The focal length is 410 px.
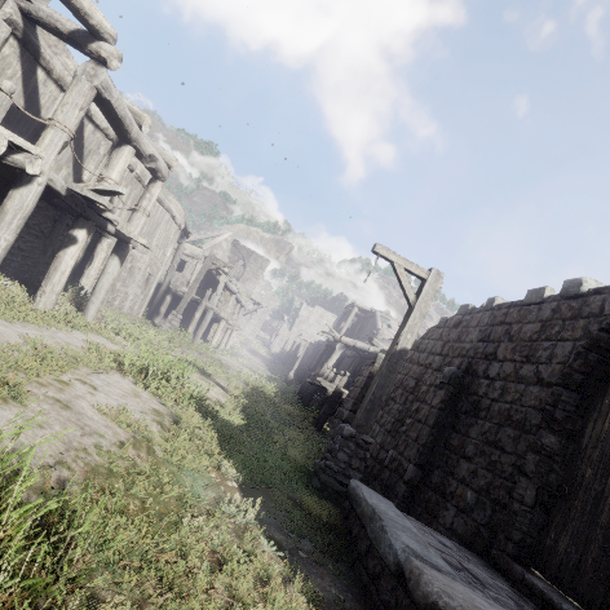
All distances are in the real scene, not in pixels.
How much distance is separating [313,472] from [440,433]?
3.07 metres

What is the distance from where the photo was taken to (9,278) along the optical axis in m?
9.20

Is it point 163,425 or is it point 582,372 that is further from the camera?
point 582,372

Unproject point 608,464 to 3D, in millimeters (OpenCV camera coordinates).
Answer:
(4040, 2119, 6245)

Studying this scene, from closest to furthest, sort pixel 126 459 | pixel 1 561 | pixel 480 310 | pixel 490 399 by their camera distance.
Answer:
pixel 1 561 → pixel 126 459 → pixel 490 399 → pixel 480 310

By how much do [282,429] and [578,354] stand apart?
22.8 feet

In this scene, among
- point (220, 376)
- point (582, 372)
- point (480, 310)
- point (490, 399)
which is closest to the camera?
point (582, 372)

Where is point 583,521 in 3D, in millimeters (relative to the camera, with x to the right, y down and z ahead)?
(3669, 2860, 6209)

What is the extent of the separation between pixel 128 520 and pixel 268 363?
50.6 meters

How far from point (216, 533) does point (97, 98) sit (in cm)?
788

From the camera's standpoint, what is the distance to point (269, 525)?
5152 mm

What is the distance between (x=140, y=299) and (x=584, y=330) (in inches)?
711

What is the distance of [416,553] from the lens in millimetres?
4632

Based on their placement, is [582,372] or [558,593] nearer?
[558,593]

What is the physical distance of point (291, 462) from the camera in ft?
28.2

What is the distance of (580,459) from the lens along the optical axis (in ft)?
21.9

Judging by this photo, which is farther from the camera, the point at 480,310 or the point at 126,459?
the point at 480,310

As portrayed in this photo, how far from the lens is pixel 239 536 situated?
443 centimetres

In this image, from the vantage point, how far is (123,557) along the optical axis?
2.89 m

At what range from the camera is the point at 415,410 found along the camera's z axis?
10.7 metres

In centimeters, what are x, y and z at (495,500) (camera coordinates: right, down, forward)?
(305, 316, 739)

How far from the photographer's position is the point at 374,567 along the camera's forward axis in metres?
4.98

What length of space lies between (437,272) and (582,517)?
14.5 feet
